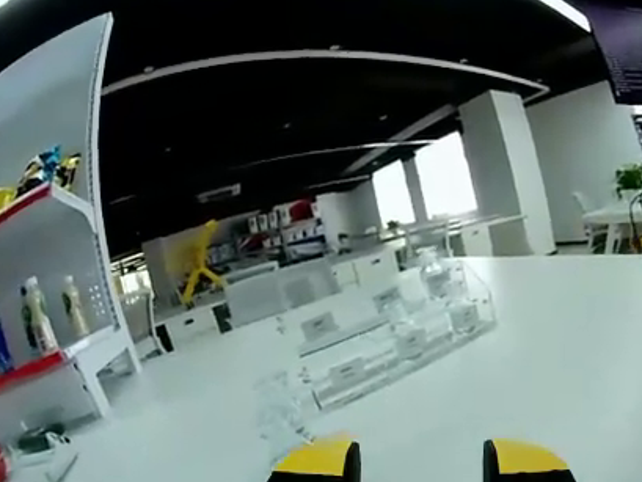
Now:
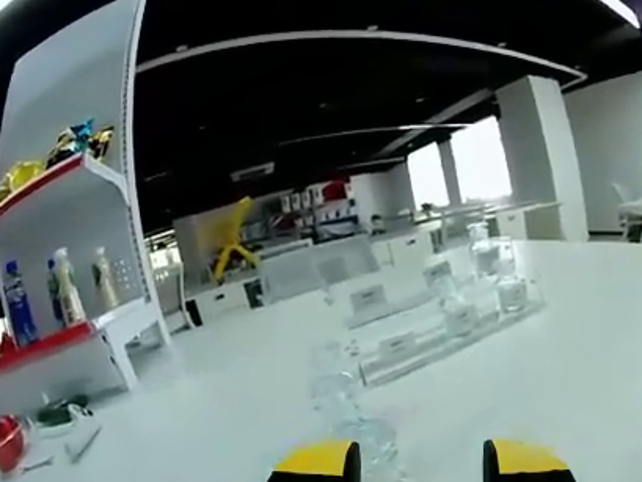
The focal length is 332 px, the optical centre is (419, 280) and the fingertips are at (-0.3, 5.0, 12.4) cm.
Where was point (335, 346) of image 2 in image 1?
[282, 375]
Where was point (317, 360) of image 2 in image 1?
[266, 389]
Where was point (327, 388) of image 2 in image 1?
[272, 417]
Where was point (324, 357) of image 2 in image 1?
[272, 386]
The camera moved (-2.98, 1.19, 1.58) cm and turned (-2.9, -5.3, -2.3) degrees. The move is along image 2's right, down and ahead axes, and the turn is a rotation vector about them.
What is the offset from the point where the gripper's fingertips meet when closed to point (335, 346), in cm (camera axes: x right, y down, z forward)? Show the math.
Match in image 1: (282, 375)
Lens distortion: too large to triangulate
Depth ≈ 32.6 cm
Right of the camera ≈ -8.6 cm
Down from the camera ≈ 6.7 cm
Offset = (right, down, depth) − fingertips = (-8.6, 6.7, 32.6) − (-0.3, 5.0, 12.4) = (-8.3, 1.7, 20.2) cm
Is that point where the fingertips would close? no
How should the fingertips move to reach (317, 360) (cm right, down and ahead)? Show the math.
Match in image 1: (266, 389)
Lens distortion: too large to triangulate
Depth ≈ 31.0 cm
Right of the camera ≈ -10.1 cm
Down from the camera ≈ 7.9 cm
Offset = (right, down, depth) − fingertips = (-10.1, 7.9, 31.0) − (-0.3, 5.0, 12.4) = (-9.8, 2.9, 18.6) cm
Is that point where the fingertips would close? no
